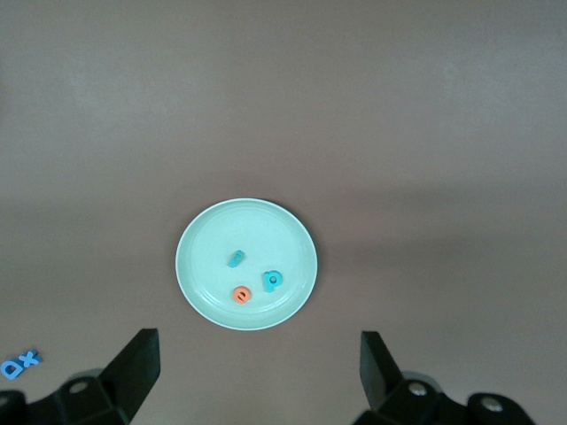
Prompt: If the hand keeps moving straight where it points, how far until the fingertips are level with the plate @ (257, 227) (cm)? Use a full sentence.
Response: The approach-axis offset between the TCP and the plate is 33.1 centimeters.

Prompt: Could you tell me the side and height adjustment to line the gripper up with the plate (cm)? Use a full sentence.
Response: To aim the arm at the plate, jog it 2.7 centimeters left and 0.1 centimeters up.

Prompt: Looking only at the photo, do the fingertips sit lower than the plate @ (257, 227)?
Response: Yes.

